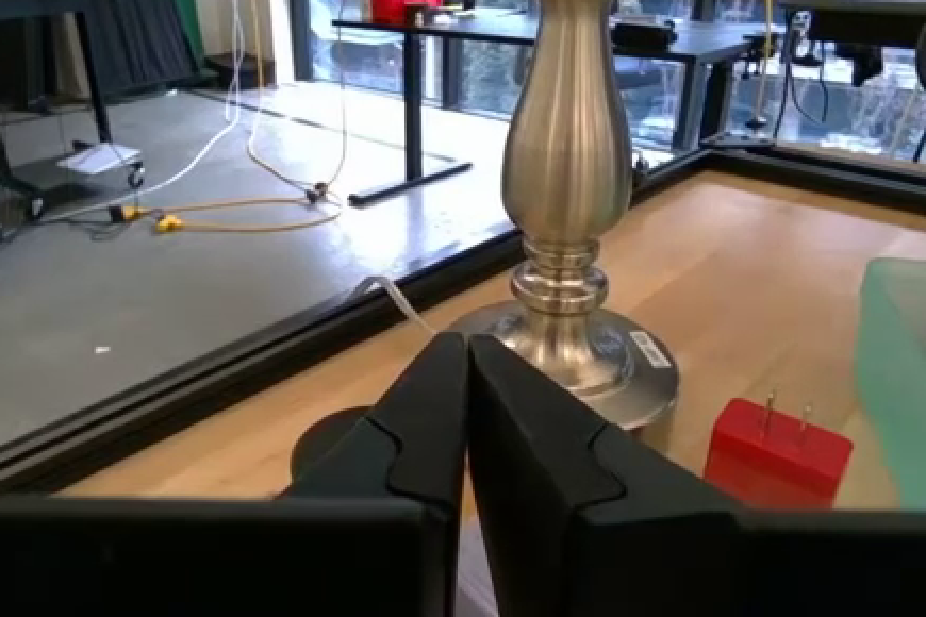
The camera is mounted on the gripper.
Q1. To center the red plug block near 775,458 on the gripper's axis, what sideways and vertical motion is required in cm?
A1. 13.5 to the right; 11.2 down

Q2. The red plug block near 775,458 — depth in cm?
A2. 26.3

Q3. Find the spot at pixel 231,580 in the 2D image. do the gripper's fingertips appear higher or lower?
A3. higher

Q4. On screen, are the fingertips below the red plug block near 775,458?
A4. no

